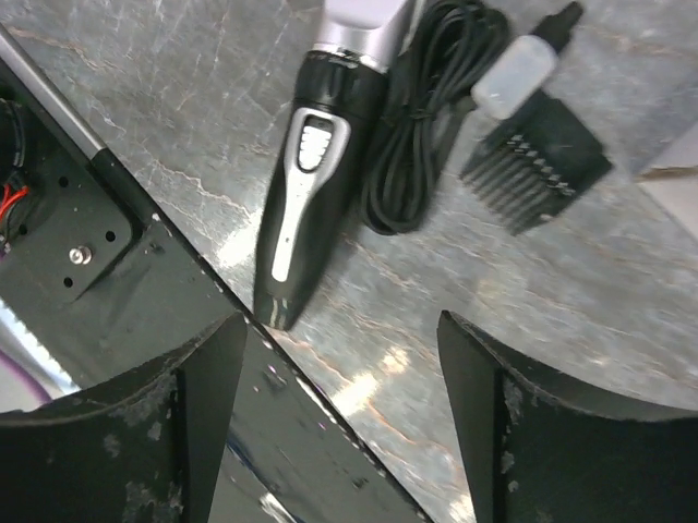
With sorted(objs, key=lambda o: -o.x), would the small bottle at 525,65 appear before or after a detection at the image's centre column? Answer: Before
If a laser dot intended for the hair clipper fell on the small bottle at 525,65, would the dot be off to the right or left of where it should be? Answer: Right
